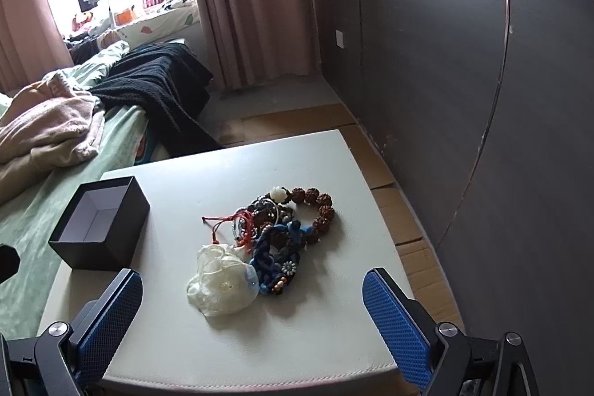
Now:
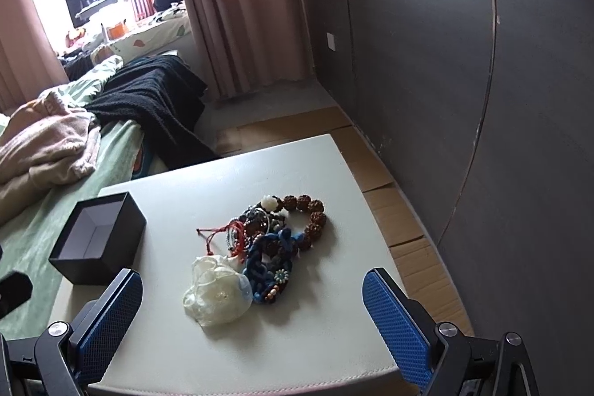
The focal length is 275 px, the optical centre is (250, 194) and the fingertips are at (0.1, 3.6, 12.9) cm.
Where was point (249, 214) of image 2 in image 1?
[257, 205]
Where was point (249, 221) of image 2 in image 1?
[257, 211]
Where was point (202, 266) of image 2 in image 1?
[208, 254]
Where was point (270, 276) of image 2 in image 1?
[277, 268]
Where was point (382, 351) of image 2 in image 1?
[382, 349]
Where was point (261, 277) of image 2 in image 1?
[268, 268]
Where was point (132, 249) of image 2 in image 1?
[135, 234]
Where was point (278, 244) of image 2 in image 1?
[287, 236]
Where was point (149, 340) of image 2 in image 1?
[151, 329]
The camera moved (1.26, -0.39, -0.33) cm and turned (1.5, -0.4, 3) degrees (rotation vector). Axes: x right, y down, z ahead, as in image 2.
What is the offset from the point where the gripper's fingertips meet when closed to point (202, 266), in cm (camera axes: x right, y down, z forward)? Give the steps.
Match in image 1: (208, 254)
Lens distortion: too large to triangulate
Depth by eye ≈ 26.9 cm
Right of the camera ≈ -4.9 cm
Down from the camera ≈ 7.3 cm
Offset = (right, down, depth) - fingertips = (-4.9, 7.3, 26.9) - (0.1, 3.6, 12.9) = (-5.0, 3.7, 14.0) cm
Would the fingertips close on that exact spot? no
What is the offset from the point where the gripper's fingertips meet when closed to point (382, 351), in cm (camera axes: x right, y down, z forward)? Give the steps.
Match in image 1: (382, 349)
Lens distortion: too large to triangulate
Depth by eye ≈ 18.3 cm
Right of the camera ≈ 11.0 cm
Down from the camera ≈ 13.2 cm
Offset = (right, down, depth) - fingertips = (11.0, 13.2, 18.3) - (0.1, 3.6, 12.9) = (10.9, 9.6, 5.4) cm
Would the fingertips close on that exact spot? no
